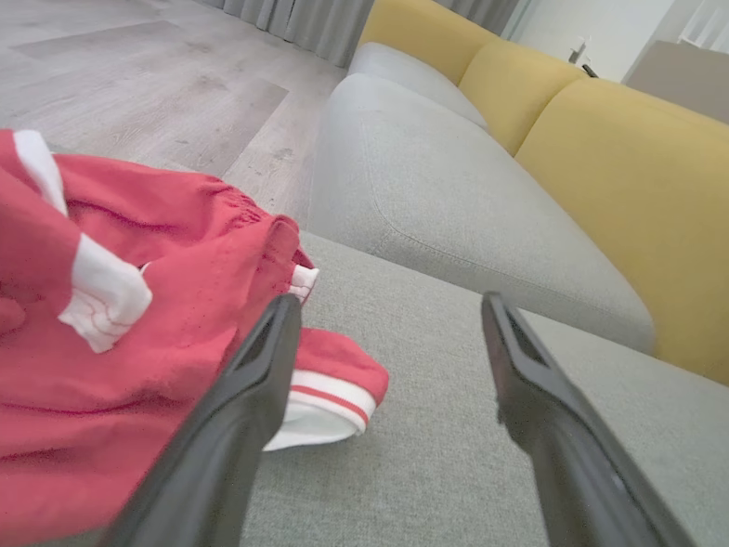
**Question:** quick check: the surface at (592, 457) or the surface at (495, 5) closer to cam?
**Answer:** The surface at (592, 457).

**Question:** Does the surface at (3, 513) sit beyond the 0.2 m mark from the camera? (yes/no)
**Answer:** No.

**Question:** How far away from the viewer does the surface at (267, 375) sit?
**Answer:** Approx. 0.08 m.

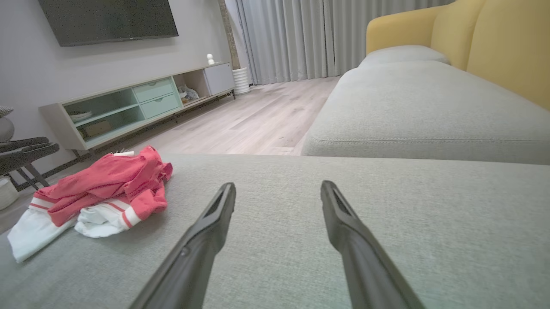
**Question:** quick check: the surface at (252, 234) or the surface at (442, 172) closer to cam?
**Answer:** The surface at (252, 234).

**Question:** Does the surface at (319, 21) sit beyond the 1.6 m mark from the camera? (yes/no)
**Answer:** Yes.

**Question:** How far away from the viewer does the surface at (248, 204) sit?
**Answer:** Approx. 0.25 m.

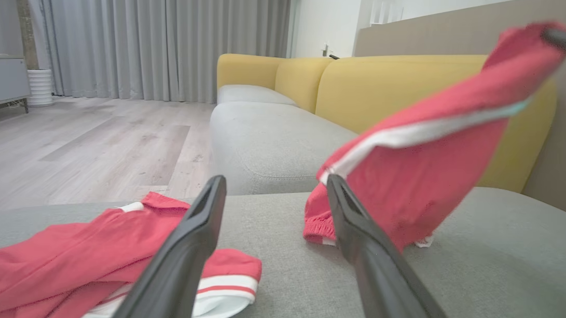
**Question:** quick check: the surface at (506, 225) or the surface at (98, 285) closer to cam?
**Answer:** The surface at (98, 285).

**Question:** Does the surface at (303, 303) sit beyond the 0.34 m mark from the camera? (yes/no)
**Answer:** No.

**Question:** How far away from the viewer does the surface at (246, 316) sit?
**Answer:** Approx. 0.21 m.

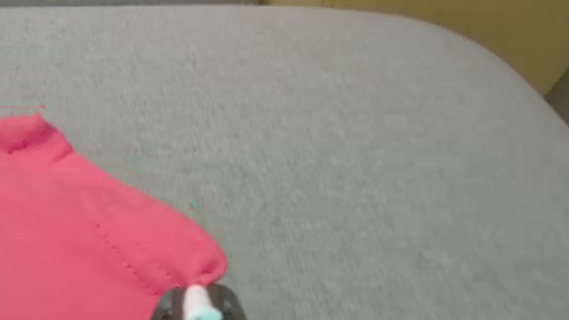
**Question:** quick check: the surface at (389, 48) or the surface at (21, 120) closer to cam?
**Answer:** The surface at (21, 120).

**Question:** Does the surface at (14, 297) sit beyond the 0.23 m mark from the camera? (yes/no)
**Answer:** No.

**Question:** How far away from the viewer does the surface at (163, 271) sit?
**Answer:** Approx. 0.16 m.

